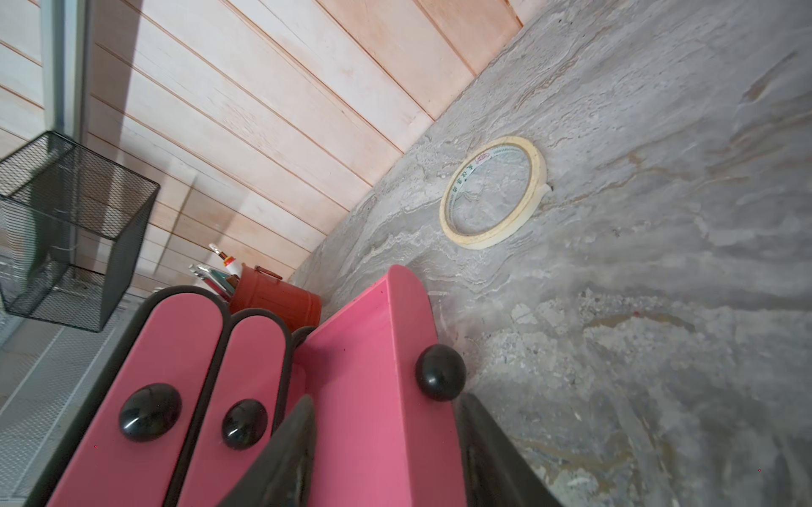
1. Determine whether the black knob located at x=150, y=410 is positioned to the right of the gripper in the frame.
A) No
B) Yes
A)
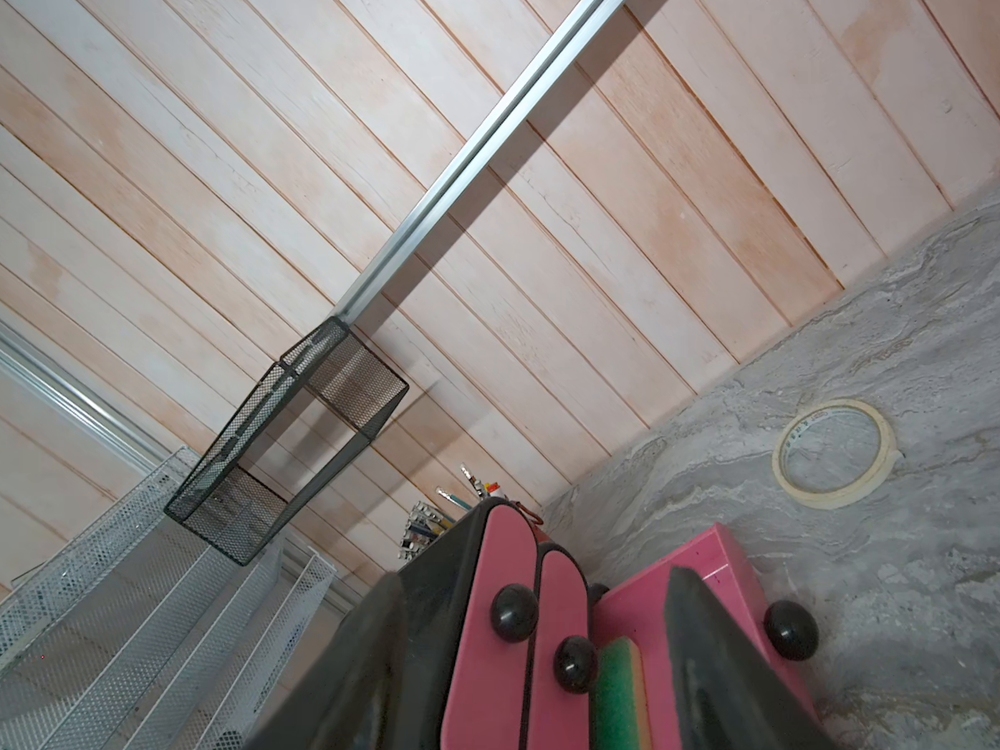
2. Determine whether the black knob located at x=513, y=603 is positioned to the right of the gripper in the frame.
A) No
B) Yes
A)
